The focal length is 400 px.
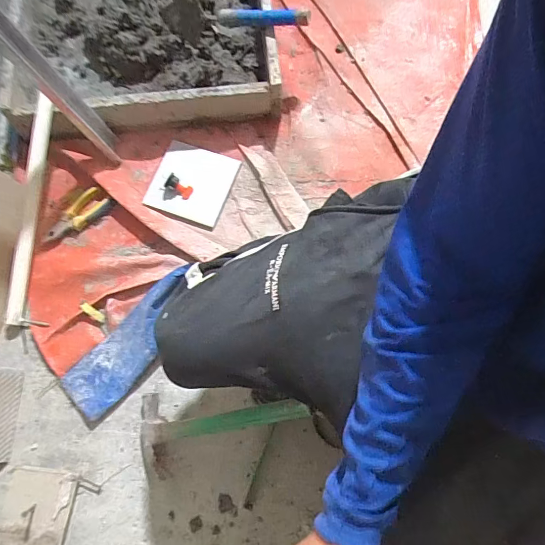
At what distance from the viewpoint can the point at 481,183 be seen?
27.7cm

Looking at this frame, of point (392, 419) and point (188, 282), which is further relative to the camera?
point (188, 282)

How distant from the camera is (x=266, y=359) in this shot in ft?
1.459

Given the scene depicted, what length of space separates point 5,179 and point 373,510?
0.771 meters

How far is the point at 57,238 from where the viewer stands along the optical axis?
2.447ft

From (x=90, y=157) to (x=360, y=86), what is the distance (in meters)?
0.575

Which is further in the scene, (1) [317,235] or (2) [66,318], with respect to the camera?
(2) [66,318]

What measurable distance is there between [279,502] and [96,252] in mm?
537

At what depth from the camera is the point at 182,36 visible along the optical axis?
79.8cm

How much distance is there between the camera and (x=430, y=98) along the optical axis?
2.736 ft

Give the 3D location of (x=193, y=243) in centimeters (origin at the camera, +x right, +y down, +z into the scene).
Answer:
(-14.4, -5.3, 73.5)

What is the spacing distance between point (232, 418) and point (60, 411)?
31.9 centimetres

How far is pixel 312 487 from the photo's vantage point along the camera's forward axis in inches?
25.35

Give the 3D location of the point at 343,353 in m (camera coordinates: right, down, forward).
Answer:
(0.075, 0.086, 0.429)

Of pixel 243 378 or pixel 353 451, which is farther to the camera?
pixel 243 378

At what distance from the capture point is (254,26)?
780mm

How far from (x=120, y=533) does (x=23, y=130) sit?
0.722 m

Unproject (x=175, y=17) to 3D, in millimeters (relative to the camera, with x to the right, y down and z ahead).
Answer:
(-190, -501, 789)

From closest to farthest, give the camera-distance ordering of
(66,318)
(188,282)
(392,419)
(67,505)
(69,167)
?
(392,419)
(188,282)
(67,505)
(66,318)
(69,167)

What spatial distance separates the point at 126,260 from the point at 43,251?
0.154m

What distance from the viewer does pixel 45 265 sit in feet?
2.400

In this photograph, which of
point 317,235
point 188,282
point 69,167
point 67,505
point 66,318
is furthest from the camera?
point 69,167

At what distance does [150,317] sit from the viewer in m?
0.669
